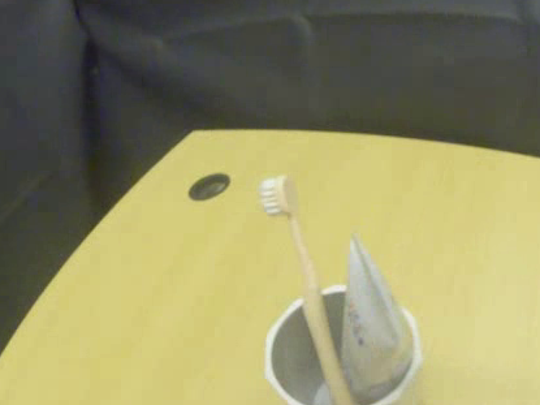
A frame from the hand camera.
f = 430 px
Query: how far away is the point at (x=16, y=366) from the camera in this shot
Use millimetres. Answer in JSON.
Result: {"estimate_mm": 366}
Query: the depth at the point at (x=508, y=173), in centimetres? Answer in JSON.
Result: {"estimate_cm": 42.0}
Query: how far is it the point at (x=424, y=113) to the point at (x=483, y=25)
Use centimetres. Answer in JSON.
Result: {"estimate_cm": 18.0}
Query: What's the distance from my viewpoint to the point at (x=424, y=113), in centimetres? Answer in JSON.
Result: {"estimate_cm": 57.3}
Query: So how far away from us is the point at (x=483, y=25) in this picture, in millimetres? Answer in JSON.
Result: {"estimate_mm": 445}
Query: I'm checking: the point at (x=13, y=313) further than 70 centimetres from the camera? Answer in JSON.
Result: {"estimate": true}
